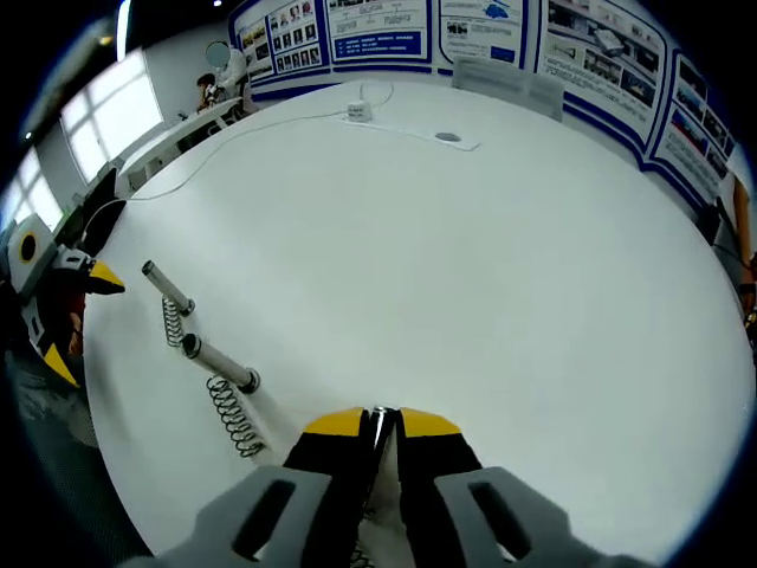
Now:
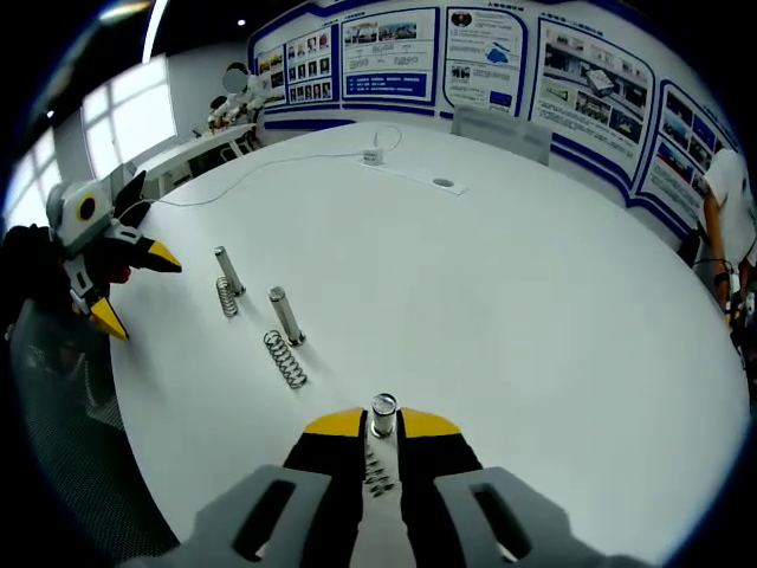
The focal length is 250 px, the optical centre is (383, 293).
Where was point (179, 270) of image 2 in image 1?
[122, 290]
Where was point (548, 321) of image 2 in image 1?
[592, 330]
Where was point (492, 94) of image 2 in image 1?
[493, 49]
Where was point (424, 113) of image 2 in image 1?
[420, 70]
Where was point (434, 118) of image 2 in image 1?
[432, 76]
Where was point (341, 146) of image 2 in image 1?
[325, 106]
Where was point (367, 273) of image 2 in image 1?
[343, 269]
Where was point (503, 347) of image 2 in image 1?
[537, 379]
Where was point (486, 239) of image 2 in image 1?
[508, 209]
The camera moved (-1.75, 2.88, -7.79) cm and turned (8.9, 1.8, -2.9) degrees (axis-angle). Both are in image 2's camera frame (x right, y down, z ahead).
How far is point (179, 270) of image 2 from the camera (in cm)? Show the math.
Match in image 1: (122, 290)
Lens distortion: too large to triangulate
Depth ≈ 19.2 cm
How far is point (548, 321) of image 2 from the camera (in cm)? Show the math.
Match in image 1: (592, 330)
Lens distortion: too large to triangulate
Depth ≈ 21.4 cm
